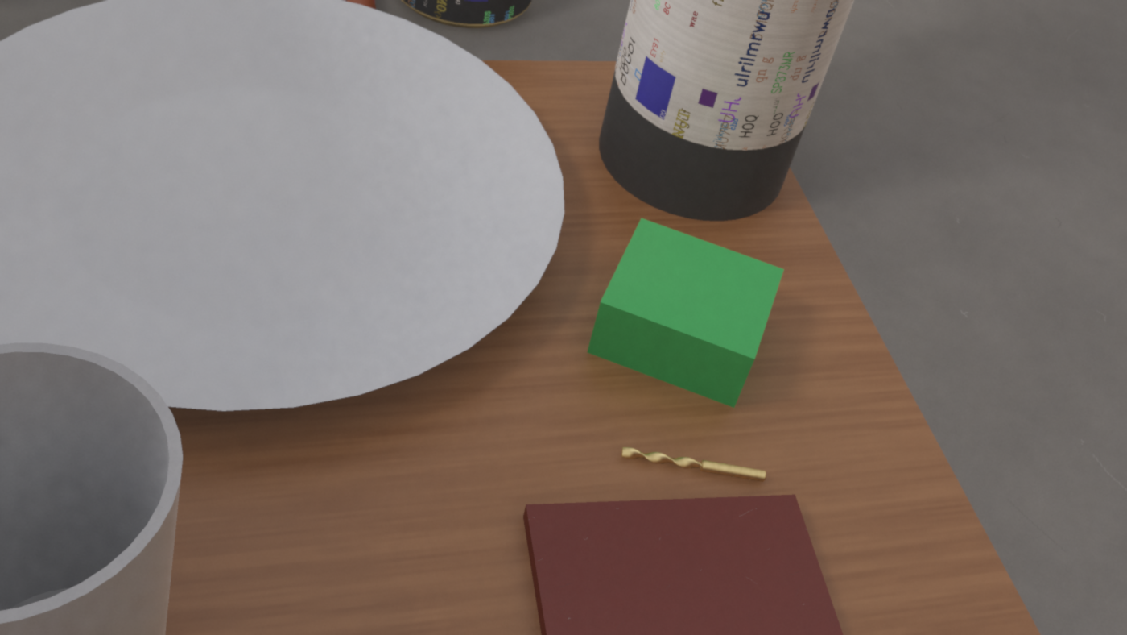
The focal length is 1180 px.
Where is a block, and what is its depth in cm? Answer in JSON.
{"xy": [685, 312], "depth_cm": 43.6}
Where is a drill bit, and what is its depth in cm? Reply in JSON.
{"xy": [694, 464], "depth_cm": 42.0}
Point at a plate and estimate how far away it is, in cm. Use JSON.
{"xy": [264, 197], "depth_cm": 47.7}
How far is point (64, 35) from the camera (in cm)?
50.5
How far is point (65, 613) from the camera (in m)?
0.25
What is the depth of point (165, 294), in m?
0.43
